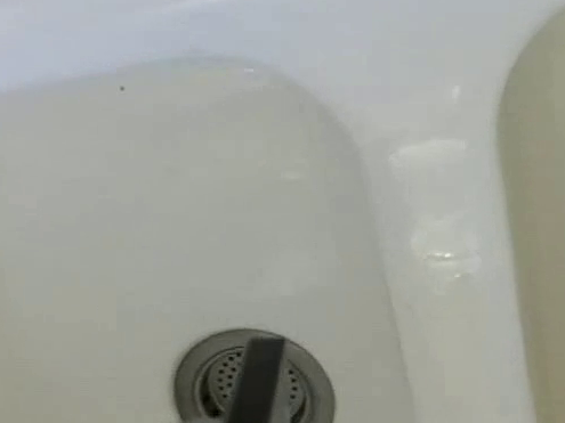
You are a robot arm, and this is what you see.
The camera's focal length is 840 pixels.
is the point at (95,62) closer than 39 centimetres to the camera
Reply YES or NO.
YES
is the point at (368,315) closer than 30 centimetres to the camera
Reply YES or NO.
NO
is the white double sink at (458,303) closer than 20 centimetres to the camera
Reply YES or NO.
NO
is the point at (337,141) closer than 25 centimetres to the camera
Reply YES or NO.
NO
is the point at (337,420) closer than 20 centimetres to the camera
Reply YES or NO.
NO
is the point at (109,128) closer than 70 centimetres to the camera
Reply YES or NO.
YES
